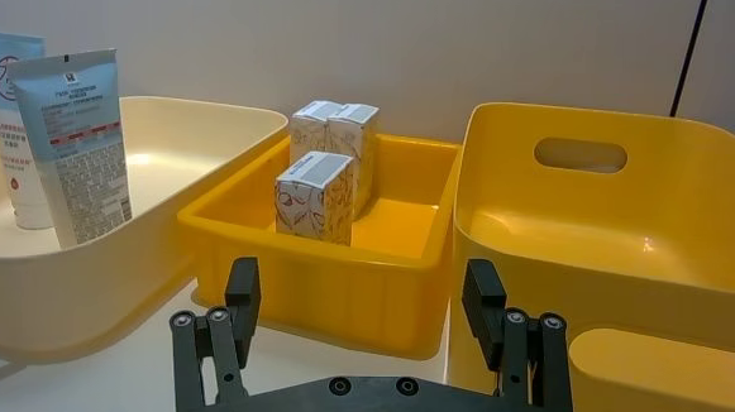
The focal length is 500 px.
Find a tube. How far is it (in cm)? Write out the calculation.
Location: (67, 95)
Endpoints: (35, 155), (122, 143)
Span in the image = √((122 - 35)² + (155 - 143)²) = 88 px
Actual span ≈ 5.8 cm
Depth = focal length · actual span / span in the image = 500 · 5.8 / 88 = 33.0 cm
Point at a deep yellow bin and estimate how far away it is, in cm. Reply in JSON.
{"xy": [601, 211], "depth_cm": 47.5}
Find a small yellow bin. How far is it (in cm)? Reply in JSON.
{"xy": [373, 295], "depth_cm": 30.9}
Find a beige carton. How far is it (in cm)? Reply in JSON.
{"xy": [314, 190], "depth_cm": 31.5}
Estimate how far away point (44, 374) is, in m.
0.300
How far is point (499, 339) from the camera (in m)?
0.143
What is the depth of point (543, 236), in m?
0.478
